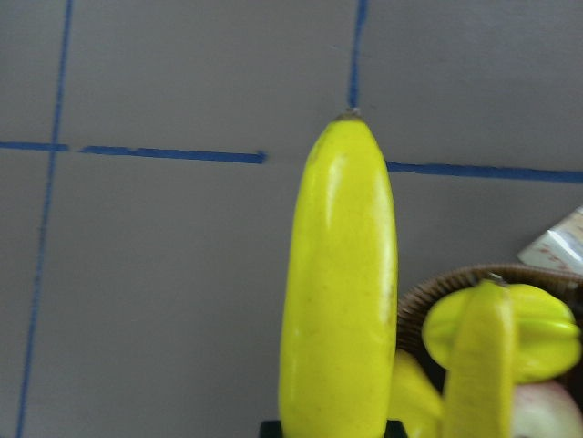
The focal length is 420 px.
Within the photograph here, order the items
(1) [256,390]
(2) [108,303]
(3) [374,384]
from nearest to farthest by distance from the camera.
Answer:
(3) [374,384]
(1) [256,390]
(2) [108,303]

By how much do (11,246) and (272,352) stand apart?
404 mm

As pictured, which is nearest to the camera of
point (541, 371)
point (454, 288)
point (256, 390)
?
point (541, 371)

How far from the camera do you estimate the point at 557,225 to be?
0.350 meters

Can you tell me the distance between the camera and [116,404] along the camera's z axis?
49.8cm

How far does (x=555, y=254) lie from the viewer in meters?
0.341

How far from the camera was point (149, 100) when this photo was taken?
507 mm

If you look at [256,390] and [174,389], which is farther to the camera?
[174,389]

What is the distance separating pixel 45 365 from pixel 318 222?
556 millimetres

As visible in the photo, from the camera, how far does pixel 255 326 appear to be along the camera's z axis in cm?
44.1

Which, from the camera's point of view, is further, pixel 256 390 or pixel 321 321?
pixel 256 390

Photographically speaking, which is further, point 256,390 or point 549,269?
point 256,390

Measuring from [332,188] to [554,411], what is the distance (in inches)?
10.20

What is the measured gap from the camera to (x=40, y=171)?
565 mm

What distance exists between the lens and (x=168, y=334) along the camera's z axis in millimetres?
478

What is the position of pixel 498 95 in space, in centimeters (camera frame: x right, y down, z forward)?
(18.2, -10.8, 37.2)

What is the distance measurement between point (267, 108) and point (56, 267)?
346 millimetres

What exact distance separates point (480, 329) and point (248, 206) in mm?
262

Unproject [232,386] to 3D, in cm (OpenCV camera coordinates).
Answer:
(-6.3, 17.9, 44.6)

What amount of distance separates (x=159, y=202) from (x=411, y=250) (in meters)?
0.288

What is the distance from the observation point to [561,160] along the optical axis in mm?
352

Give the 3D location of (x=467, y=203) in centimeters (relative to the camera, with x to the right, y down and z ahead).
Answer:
(15.6, -1.2, 37.5)

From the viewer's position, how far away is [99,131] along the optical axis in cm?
53.2
